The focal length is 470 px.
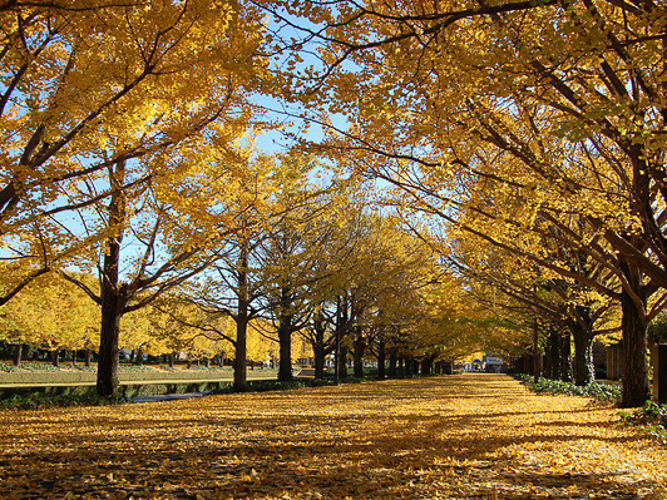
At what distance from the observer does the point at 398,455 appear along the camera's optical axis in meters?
5.12

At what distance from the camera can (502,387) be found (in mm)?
22356

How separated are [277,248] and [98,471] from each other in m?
15.9

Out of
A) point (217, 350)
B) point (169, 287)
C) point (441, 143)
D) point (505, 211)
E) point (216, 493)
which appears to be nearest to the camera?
point (216, 493)

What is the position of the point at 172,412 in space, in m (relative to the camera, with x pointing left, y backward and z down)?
(3.01, -8.93, 3.06)

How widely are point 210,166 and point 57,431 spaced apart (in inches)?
247

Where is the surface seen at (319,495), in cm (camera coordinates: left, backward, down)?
(11, -360, 187)

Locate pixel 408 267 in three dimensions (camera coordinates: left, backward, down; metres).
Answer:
(-3.14, -19.76, 0.74)

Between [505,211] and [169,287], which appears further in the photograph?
[169,287]

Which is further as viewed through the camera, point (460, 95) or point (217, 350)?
point (217, 350)

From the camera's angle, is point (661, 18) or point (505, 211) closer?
point (661, 18)

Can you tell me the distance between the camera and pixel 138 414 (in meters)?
8.65

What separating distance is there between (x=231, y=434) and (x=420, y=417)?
3.96 metres

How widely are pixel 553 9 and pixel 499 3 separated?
2806 millimetres

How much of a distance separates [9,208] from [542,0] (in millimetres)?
7636

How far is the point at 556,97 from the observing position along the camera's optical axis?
22.4ft

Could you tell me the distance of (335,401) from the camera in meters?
12.3

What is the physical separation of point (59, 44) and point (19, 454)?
708 cm

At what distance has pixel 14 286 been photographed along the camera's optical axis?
31.7ft

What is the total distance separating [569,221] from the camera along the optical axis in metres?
11.7

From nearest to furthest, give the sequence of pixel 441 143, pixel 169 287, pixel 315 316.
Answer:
pixel 441 143 → pixel 169 287 → pixel 315 316

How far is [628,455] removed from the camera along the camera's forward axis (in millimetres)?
5329

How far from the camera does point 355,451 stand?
17.4 ft
